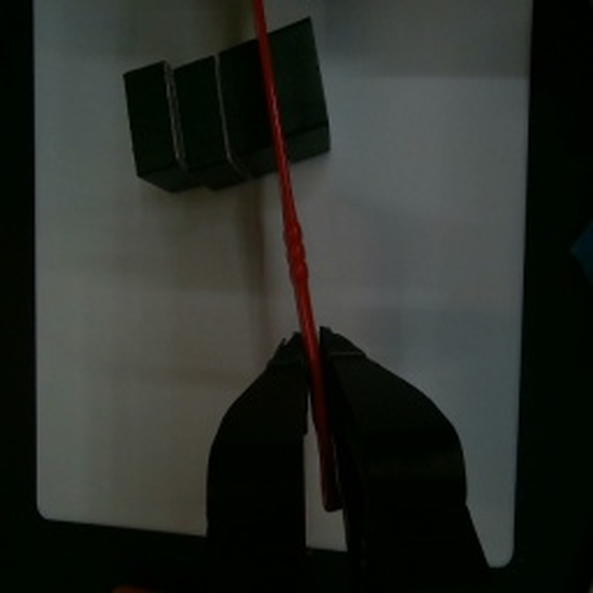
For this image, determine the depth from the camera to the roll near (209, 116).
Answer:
158 mm
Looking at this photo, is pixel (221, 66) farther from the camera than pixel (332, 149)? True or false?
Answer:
False
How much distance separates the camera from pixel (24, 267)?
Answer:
216 mm
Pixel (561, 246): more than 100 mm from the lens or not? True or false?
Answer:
True
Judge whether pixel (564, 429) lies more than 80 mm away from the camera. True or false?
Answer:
True
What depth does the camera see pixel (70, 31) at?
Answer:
210 mm
